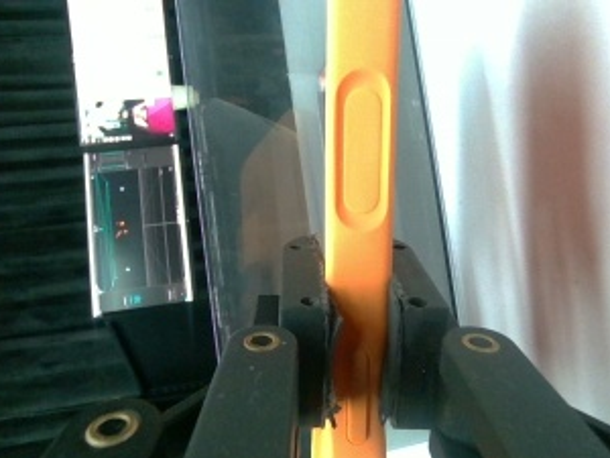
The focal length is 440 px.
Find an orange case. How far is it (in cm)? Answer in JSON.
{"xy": [348, 446], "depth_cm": 8.7}
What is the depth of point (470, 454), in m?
0.07
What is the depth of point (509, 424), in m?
0.05
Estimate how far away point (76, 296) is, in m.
2.00
